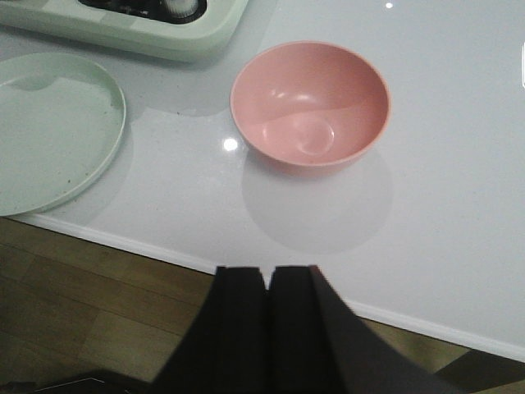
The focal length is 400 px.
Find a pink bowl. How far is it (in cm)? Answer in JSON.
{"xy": [308, 102], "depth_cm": 39.0}
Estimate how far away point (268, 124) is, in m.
0.384
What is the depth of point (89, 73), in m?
0.417
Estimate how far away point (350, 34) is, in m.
0.461
